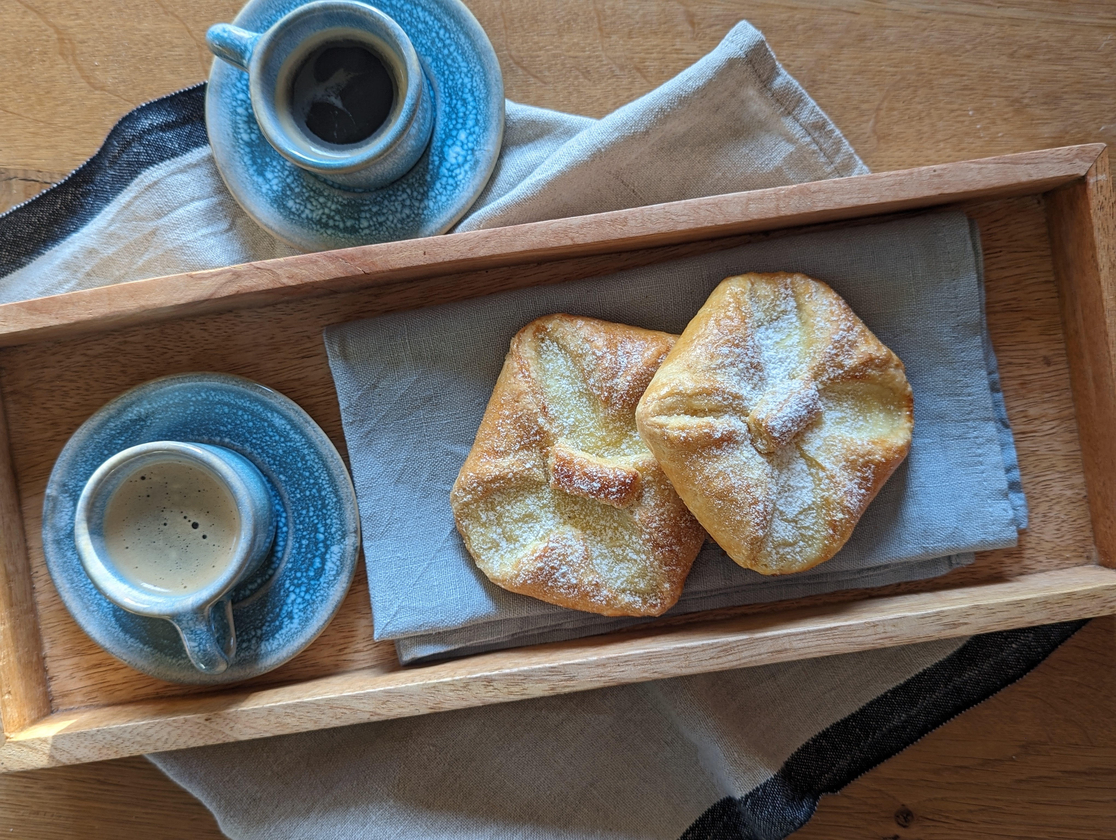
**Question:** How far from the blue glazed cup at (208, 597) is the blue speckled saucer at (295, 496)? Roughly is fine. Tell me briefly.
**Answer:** Estimated: 6 cm.

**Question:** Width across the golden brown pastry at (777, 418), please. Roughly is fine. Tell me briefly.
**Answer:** The golden brown pastry at (777, 418): about 11 cm.

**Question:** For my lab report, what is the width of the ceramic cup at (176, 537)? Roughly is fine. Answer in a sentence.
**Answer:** I'd estimate 7 cm.

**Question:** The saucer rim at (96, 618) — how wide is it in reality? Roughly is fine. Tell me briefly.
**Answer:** 12 cm, roughly.

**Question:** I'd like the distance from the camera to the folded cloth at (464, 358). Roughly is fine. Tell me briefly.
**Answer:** 40 cm from the camera.

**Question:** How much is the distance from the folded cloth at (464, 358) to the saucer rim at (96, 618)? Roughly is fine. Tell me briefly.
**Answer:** About 18 cm apart.

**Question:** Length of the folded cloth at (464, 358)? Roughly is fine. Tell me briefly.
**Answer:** Somewhere around 25 cm.

